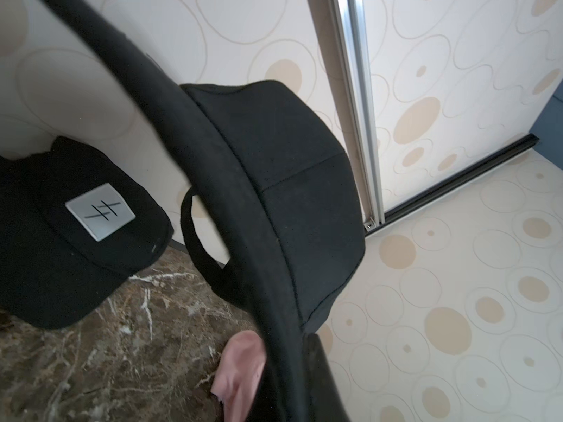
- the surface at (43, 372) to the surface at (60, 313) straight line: 0.05 meters
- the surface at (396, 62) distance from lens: 0.37 meters
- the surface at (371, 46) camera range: 0.34 meters
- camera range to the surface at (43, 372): 0.23 meters
